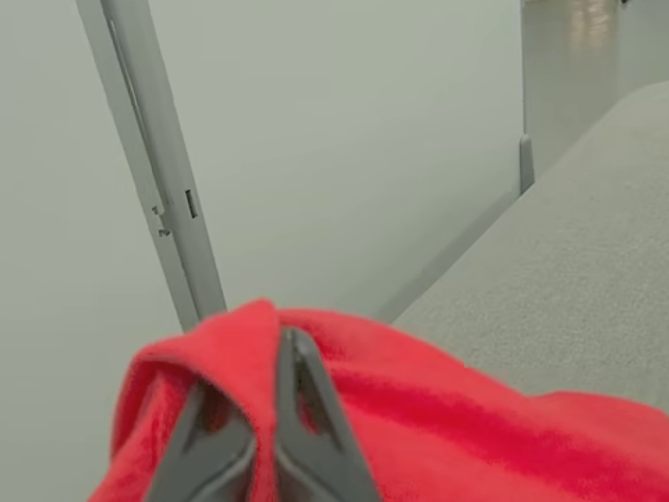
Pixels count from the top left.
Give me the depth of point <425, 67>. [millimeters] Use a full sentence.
In this image, the depth of point <425, 67> is roughly 1198 millimeters.

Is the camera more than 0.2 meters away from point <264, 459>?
no

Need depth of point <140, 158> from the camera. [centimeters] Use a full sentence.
From the viewpoint of this photo, point <140, 158> is 74 centimeters away.

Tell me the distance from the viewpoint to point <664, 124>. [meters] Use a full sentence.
Point <664, 124> lies at roughly 1.10 meters from the camera.

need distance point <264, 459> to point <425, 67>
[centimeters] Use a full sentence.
The real-world distance between point <264, 459> and point <425, 67> is approximately 117 centimeters.

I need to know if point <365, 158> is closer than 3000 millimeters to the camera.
yes

